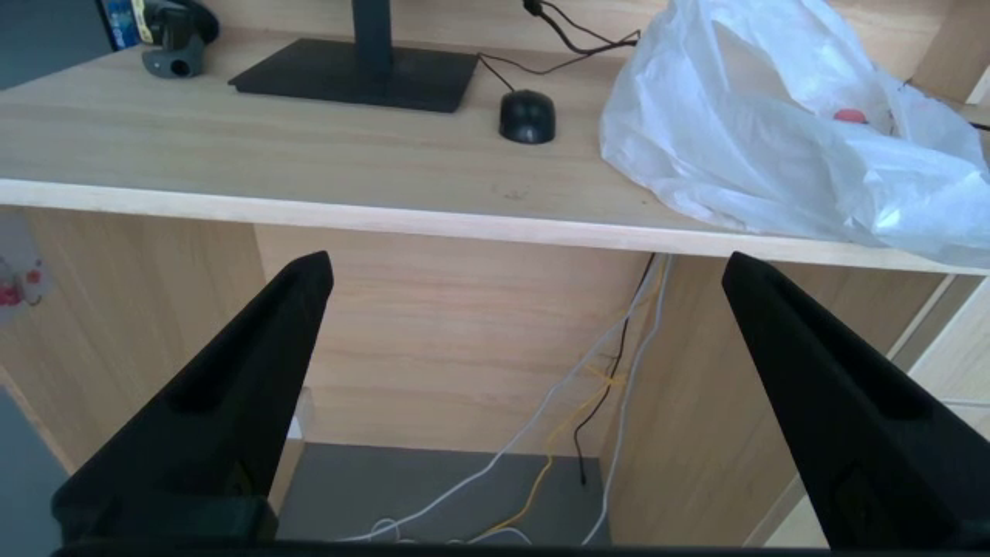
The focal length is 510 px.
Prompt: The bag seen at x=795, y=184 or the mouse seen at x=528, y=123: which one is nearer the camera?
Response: The bag

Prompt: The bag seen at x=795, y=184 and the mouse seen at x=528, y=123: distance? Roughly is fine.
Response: Approx. 22 cm

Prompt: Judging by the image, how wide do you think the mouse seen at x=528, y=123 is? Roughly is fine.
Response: Approx. 5 cm

